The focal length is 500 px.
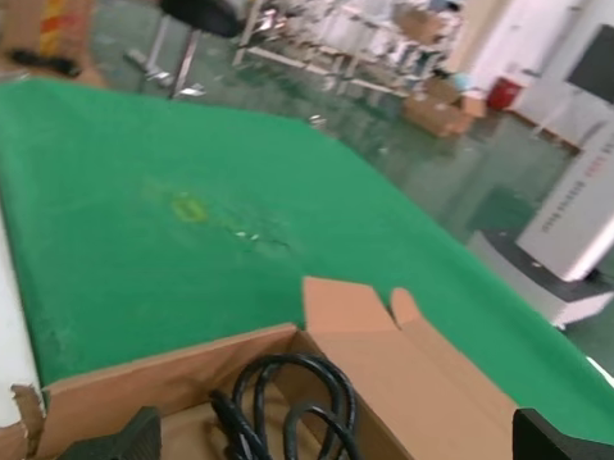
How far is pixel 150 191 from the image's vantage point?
53.5 cm

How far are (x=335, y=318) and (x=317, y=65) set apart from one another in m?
4.80

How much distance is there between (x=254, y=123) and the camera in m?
0.84

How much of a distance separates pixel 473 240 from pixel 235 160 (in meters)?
1.85

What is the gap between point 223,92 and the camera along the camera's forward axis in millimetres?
3534

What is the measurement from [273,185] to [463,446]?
1.310ft

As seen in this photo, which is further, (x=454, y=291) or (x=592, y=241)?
(x=592, y=241)

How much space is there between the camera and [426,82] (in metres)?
5.09

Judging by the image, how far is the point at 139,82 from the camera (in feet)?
9.70

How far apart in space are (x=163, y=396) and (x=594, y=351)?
102.23 inches

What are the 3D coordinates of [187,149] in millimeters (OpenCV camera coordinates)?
(-157, -107, 658)

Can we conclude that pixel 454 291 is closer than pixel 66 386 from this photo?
No

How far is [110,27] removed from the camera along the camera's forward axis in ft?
11.98

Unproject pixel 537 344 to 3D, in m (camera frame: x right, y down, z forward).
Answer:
(0.275, 0.136, 0.605)

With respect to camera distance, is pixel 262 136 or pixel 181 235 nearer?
pixel 181 235

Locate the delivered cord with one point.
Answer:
(290,427)

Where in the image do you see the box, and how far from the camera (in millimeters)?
(144, 394), 289 millimeters

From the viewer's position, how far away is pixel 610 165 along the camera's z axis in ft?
6.71

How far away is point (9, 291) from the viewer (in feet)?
1.18
